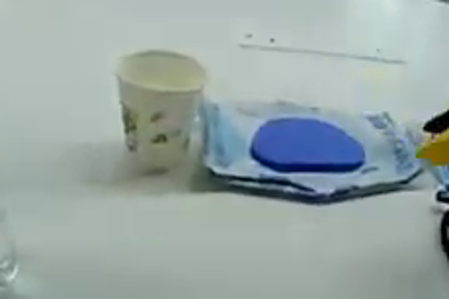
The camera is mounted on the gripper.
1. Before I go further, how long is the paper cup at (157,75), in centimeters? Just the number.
9.5
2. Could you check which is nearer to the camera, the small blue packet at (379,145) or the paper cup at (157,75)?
paper cup
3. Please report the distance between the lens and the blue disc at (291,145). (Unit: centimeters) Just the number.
37.5
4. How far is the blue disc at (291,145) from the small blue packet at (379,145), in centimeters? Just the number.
9.4
